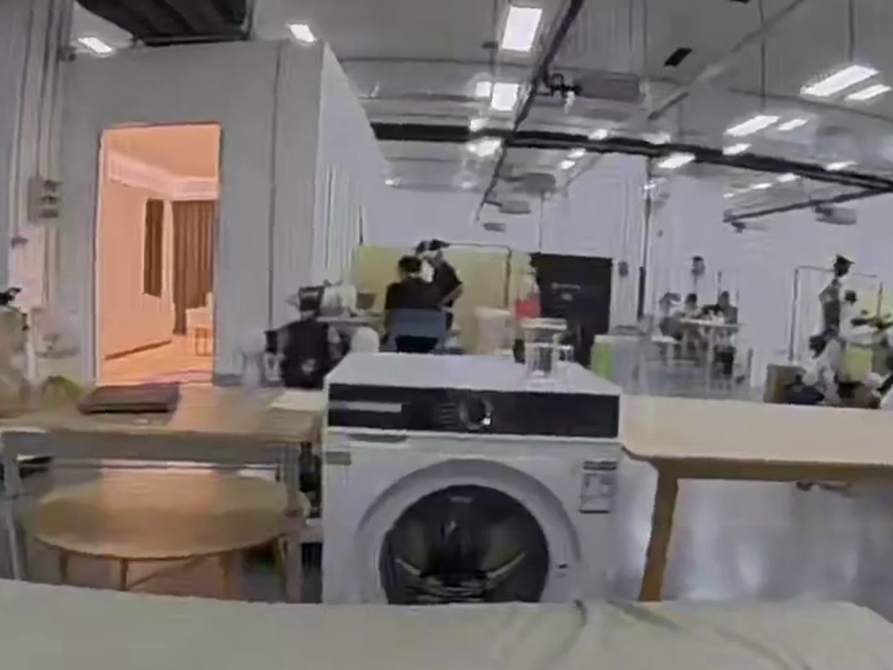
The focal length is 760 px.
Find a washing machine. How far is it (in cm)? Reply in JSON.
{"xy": [471, 475], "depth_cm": 147.1}
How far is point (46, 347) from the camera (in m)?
1.77
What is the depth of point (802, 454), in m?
1.49
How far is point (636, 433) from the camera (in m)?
1.62
